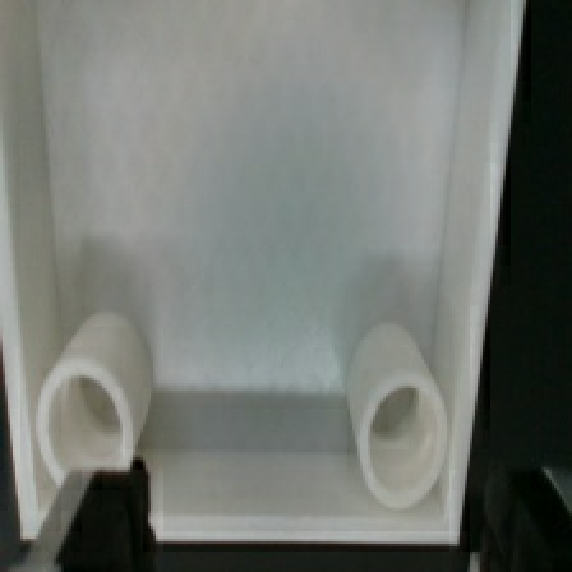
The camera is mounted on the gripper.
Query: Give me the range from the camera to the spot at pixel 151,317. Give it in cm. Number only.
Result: 16.4
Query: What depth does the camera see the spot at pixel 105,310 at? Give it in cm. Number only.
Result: 16.2
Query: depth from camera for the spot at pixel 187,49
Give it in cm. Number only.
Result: 14.7
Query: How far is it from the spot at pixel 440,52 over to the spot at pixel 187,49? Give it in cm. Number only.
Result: 9.4
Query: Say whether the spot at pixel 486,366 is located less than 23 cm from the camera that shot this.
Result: Yes.
